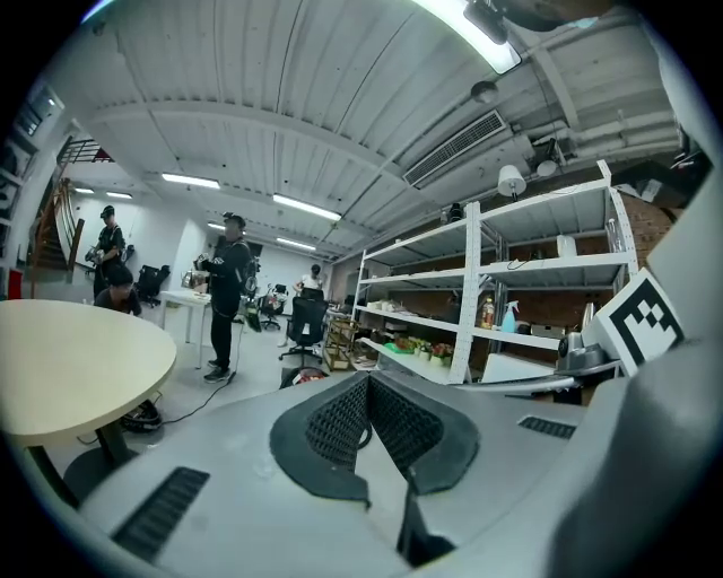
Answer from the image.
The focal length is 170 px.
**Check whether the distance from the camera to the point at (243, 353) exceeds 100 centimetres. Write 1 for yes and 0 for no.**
1

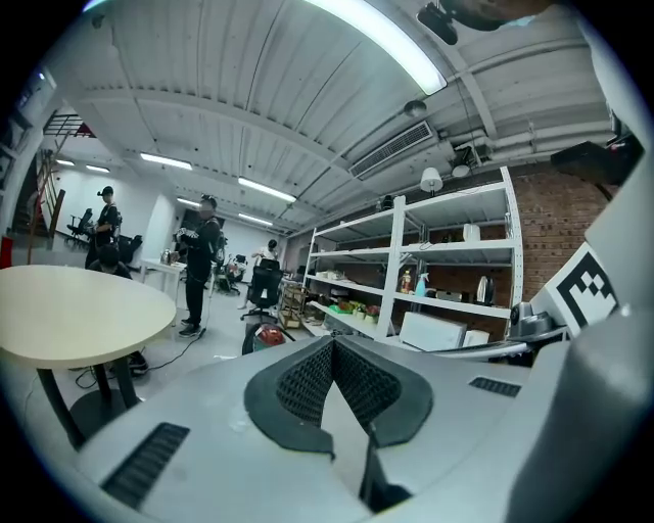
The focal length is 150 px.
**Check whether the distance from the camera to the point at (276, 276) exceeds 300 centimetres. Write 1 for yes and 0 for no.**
0

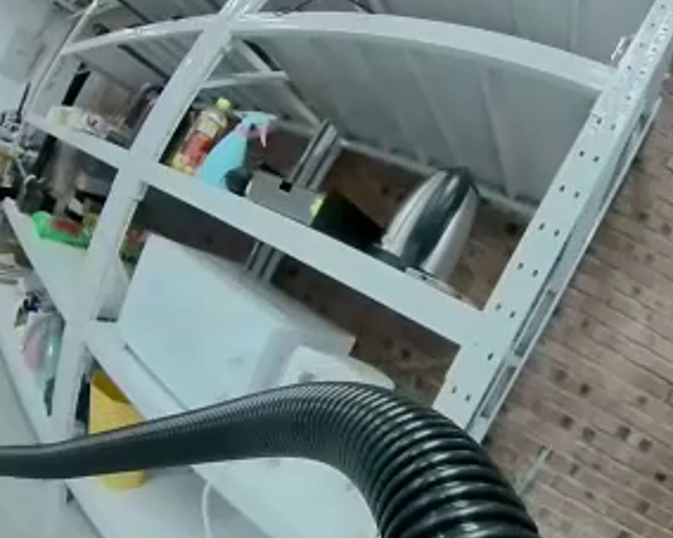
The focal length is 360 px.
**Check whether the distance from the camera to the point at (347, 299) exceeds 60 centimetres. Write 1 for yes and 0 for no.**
1

